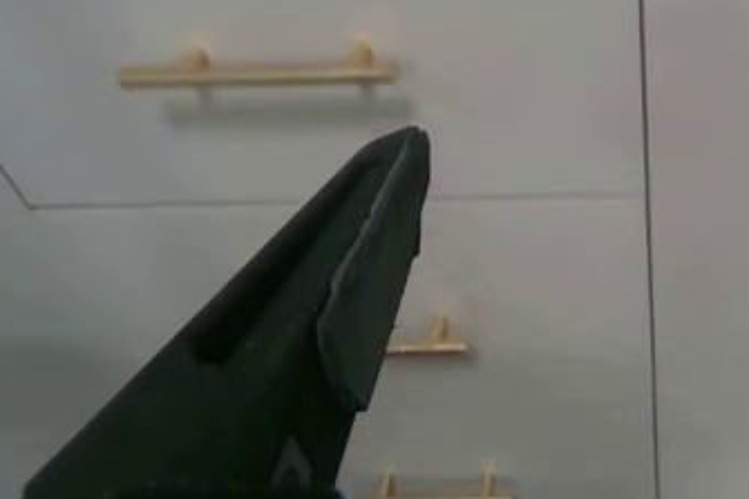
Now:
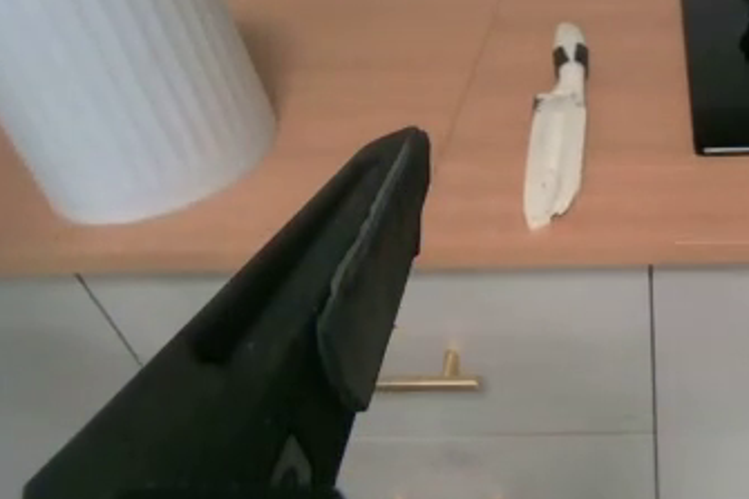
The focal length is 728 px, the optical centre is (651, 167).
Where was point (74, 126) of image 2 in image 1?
out of view
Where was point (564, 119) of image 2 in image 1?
out of view
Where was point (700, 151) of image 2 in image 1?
out of view
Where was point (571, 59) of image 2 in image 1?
out of view
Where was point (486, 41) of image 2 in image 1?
out of view
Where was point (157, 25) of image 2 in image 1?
out of view
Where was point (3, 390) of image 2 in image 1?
out of view
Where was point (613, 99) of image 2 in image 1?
out of view
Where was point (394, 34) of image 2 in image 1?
out of view
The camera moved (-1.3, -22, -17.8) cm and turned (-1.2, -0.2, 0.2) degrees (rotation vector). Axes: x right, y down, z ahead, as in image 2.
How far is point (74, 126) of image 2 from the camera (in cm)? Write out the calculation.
Same point in image 1: out of view, so can't triangulate
Depth ~ 44.5 cm
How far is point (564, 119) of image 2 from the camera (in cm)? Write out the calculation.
Same point in image 1: out of view, so can't triangulate
Depth ~ 56.5 cm
